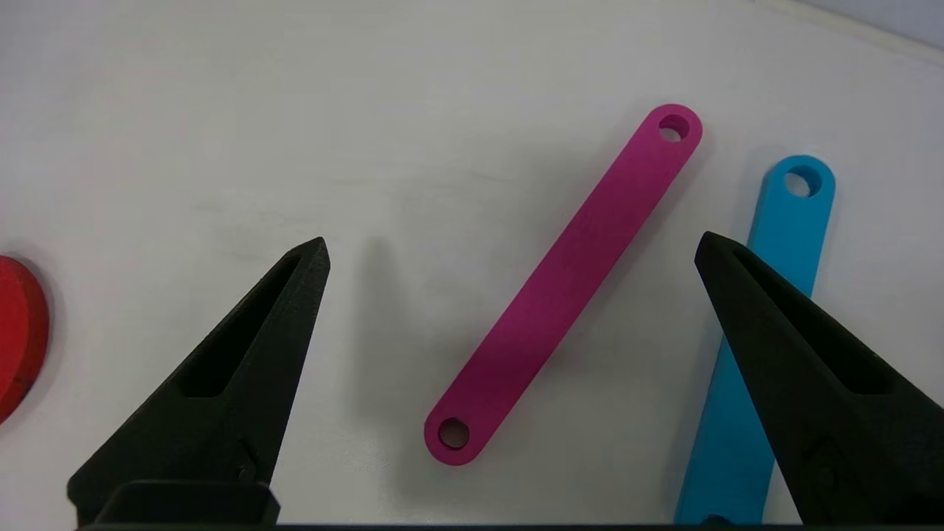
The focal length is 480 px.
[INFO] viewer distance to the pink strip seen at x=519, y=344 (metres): 0.138
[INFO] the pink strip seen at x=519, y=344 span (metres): 0.129
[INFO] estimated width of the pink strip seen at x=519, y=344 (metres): 0.018
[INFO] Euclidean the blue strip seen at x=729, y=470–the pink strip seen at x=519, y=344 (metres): 0.063
